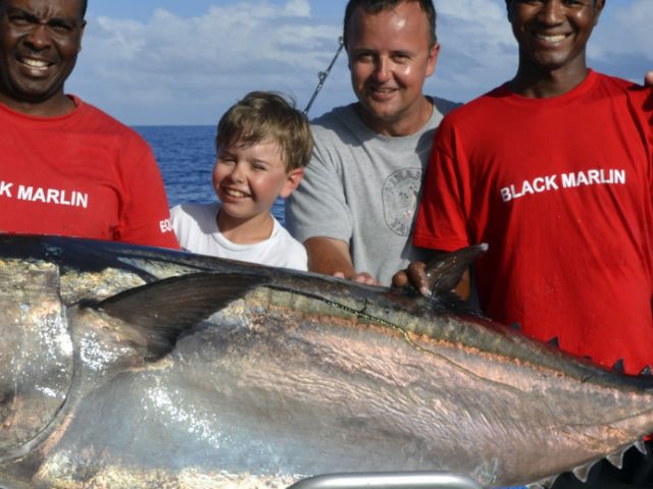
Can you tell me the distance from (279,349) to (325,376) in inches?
5.0

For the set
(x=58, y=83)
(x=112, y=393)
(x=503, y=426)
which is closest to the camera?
(x=112, y=393)

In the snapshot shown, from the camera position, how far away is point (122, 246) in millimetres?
2255

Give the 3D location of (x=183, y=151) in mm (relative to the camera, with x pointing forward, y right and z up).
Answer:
(50884, -7321, 4769)

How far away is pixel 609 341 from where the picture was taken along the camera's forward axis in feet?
10.5

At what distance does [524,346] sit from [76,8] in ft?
5.53

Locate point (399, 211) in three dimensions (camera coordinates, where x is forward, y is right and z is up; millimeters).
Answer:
(3554, 256, 117)

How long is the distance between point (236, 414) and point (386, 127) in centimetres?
174

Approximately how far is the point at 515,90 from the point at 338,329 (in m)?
1.50

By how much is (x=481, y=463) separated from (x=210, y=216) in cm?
177

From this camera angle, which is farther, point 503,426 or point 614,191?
point 614,191

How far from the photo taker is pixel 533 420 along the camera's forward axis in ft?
8.26

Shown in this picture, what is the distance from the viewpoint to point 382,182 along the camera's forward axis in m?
3.58

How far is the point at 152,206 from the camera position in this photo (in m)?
3.14

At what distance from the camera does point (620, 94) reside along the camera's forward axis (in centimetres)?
337

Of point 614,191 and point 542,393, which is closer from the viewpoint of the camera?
point 542,393

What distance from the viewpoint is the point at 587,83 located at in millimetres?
3405

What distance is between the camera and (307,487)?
1.70 meters

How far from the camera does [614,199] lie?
127 inches

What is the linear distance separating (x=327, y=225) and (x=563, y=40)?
1.00m

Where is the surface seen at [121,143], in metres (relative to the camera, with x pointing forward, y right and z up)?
(3.14, -0.65, 0.32)

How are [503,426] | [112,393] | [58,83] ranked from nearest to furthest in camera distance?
[112,393]
[503,426]
[58,83]

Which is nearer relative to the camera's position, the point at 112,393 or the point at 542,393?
the point at 112,393
